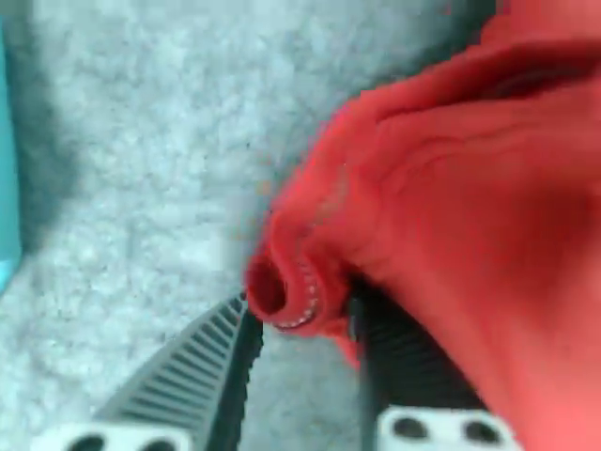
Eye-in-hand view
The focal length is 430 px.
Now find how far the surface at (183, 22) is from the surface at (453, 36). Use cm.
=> 7.1 cm
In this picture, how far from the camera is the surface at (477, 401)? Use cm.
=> 8.4 cm
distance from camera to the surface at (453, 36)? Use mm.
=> 114 mm
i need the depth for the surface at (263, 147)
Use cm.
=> 12.1 cm
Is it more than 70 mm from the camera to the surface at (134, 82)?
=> Yes
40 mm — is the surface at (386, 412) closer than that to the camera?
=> No
